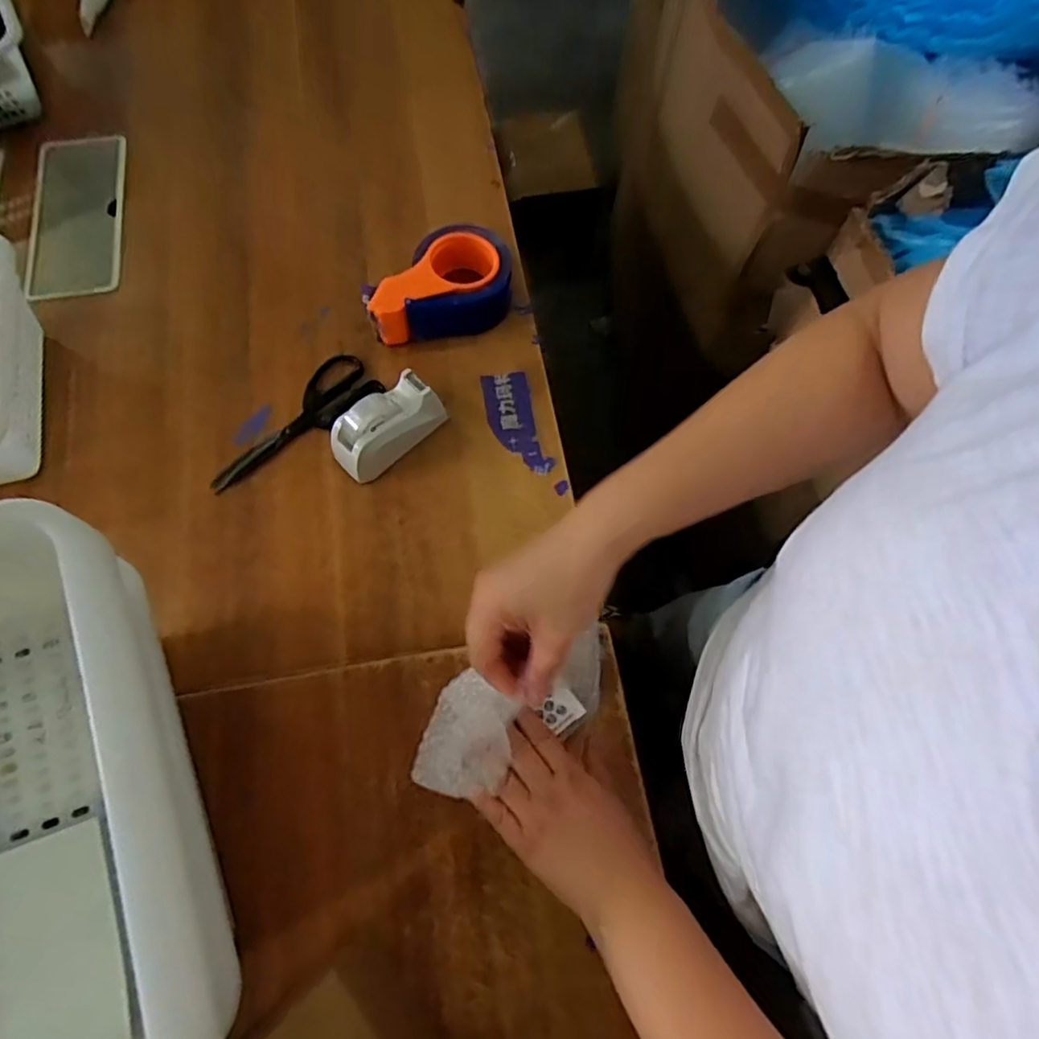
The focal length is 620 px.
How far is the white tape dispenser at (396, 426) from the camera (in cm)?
61.6
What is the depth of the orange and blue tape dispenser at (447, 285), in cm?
68.5
